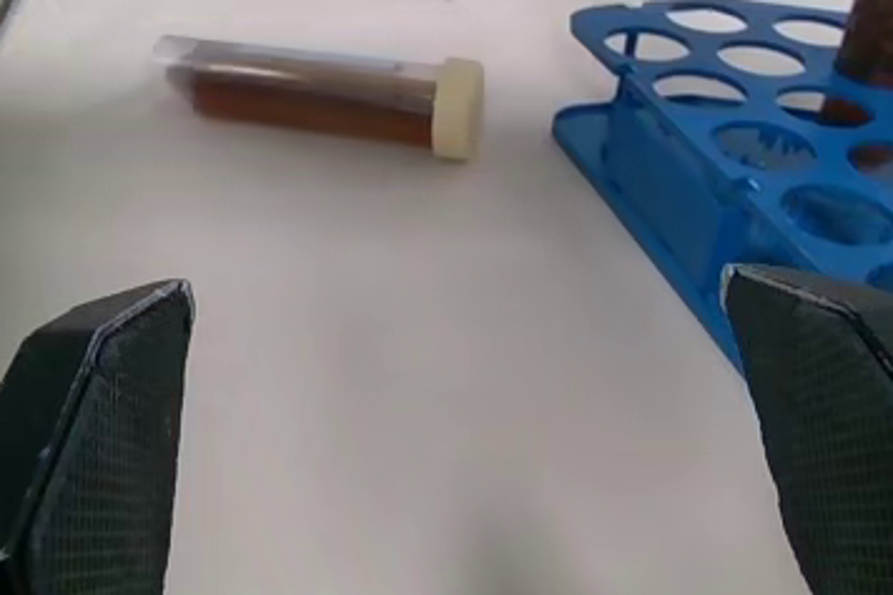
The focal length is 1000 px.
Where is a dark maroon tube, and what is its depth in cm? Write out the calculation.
Position in the image: (322, 96)
Edge pixels: (176, 88), (481, 112)
Span in pixels = sqrt((481 - 176)^2 + (112 - 88)^2) = 306 px
True span: about 10.6 cm
Distance = focal length * true span / span in pixels = 1000 * 10.6 / 306 = 34.6 cm
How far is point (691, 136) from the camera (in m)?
0.27
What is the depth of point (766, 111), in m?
0.28
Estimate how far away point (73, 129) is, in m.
0.35
